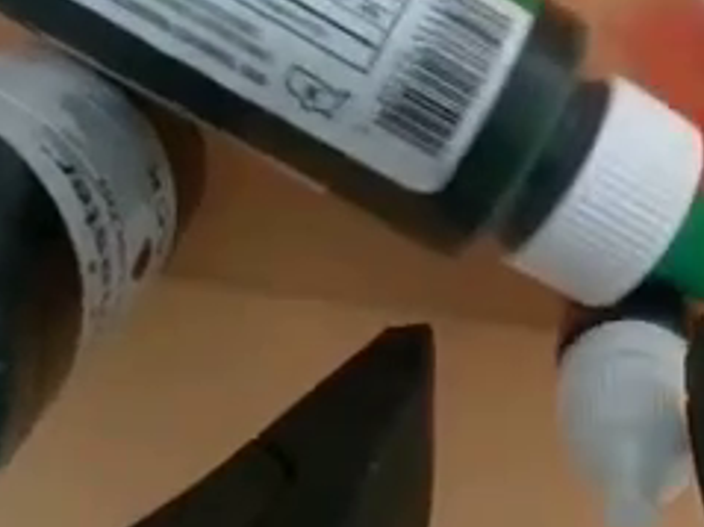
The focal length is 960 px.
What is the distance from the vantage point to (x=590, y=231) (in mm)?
102

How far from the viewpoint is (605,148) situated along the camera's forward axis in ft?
0.329

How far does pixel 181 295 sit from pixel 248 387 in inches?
0.66

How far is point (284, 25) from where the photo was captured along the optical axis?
96 millimetres

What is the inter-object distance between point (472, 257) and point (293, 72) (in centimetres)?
5.9

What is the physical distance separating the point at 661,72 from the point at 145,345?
0.091m

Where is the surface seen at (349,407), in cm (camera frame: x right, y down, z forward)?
(0.0, 1.2, 8.4)

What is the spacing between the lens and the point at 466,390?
0.476 feet

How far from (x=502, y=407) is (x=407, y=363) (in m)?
0.055

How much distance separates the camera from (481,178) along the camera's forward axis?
9.7 cm

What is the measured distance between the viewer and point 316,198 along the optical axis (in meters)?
0.148

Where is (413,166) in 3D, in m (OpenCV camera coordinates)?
(0.006, -0.010, 0.096)

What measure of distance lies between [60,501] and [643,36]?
11.3 centimetres

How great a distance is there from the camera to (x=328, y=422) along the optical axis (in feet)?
0.263

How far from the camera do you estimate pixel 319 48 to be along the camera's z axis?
96 mm

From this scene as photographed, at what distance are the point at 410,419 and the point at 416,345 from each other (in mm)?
14

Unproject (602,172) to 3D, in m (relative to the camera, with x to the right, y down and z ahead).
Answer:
(0.027, -0.010, 0.100)

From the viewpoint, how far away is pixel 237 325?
0.480ft
